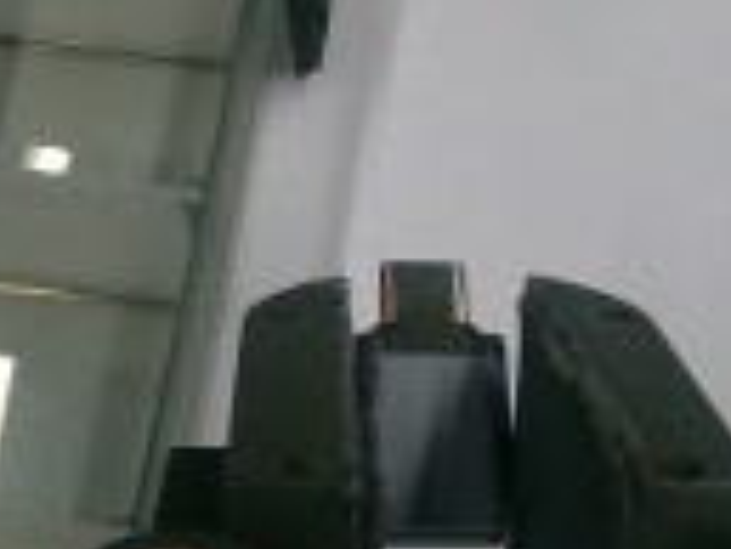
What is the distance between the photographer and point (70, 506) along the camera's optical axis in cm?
19.6

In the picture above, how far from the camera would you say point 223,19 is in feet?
0.71

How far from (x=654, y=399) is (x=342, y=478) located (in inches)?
0.91

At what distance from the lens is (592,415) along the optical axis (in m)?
0.08

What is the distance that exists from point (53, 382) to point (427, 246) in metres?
0.07

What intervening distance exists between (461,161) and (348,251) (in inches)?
1.07

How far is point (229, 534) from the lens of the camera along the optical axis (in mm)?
74

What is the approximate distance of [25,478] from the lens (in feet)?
0.65

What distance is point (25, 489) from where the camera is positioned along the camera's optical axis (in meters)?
0.20

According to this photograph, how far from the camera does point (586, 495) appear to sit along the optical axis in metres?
0.08

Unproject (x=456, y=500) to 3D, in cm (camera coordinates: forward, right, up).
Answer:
(8.9, 0.6, -1.6)

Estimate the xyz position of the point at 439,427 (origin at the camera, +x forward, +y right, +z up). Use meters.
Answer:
(0.090, 0.005, -0.011)

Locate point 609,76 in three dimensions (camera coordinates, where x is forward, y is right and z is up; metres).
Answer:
(0.231, 0.045, 0.037)

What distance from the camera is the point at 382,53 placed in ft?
0.76

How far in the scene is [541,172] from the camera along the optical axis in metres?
0.22
